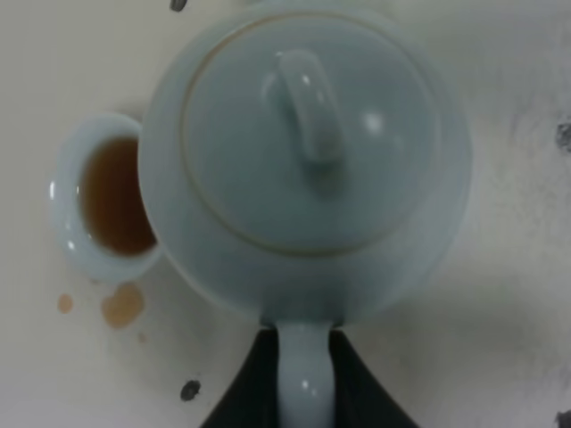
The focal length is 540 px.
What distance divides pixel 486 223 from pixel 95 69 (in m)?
0.17

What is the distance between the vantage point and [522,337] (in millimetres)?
164

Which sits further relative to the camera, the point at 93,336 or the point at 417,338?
the point at 93,336

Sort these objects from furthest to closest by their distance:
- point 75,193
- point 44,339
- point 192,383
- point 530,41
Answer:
point 44,339
point 192,383
point 75,193
point 530,41

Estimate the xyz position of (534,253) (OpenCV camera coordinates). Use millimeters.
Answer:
(73, 12, 160)

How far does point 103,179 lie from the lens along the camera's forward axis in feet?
0.62

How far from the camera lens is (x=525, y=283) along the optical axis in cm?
16.2

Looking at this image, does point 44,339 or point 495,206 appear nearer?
point 495,206

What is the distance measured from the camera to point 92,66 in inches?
9.25

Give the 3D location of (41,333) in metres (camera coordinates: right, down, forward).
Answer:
(-0.119, 0.059, 0.268)

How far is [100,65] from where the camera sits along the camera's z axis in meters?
0.23

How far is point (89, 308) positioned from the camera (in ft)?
0.81

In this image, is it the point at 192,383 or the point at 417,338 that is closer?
the point at 417,338

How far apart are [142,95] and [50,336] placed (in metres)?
0.13

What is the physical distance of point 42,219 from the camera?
258 mm

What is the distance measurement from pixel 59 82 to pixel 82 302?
0.10 meters

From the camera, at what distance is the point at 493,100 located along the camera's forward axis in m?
0.16

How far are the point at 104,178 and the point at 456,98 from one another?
0.12 meters

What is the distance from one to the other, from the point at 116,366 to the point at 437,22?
7.54 inches

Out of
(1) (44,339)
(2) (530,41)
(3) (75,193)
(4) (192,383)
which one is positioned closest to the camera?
(2) (530,41)

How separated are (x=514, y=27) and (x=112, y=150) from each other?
0.432 ft

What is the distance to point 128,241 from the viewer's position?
0.19m

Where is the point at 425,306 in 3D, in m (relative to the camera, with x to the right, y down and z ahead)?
(0.045, 0.031, 0.176)
